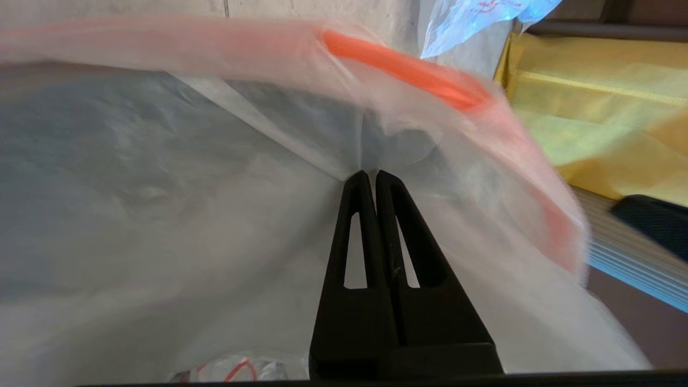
Q: Given the spot at (450, 46) and the spot at (533, 88), return the one closer to the camera. Tell me briefly.
A: The spot at (450, 46) is closer.
Q: please estimate depth for the spot at (505, 34)
Round it. Tell me briefly.
A: 54 cm from the camera.
Q: Please tell me the depth of the spot at (575, 35) as seen from the camera. Round it. Tell me briefly.
A: I'd say 49 cm.
Q: The spot at (549, 42) is how far from the camera? Round it. Tell me briefly.
A: 51 cm or so.
Q: Is the spot at (489, 66) less than 20 cm out from the lens? (yes/no)
A: No.
Q: distance from camera to the spot at (497, 65)? Round it. Tell me briefly.
A: It's about 56 cm away.
